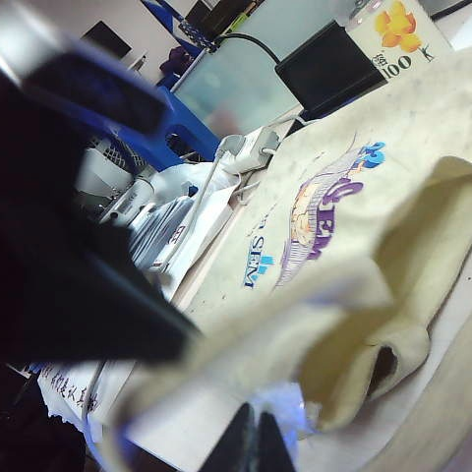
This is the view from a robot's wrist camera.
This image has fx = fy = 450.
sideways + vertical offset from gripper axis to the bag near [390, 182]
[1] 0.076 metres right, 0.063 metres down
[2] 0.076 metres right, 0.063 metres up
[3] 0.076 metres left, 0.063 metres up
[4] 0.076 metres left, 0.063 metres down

[1]

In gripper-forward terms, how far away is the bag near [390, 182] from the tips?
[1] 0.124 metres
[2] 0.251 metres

[2]

